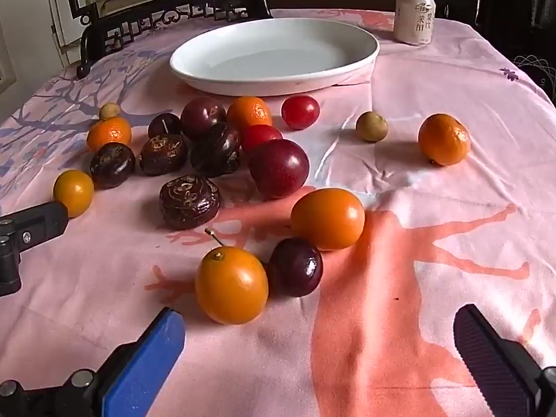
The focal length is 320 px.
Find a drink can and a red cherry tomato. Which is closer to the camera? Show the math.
Drink can: at (414, 6), depth ≈ 40.7 cm
Red cherry tomato: at (300, 110), depth ≈ 25.6 cm
Depths: 25.6 < 40.7
Answer: red cherry tomato
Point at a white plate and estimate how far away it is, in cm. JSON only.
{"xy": [262, 57], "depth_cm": 38.6}
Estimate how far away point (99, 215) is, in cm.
20.2
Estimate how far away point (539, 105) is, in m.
0.314
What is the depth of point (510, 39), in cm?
204.8
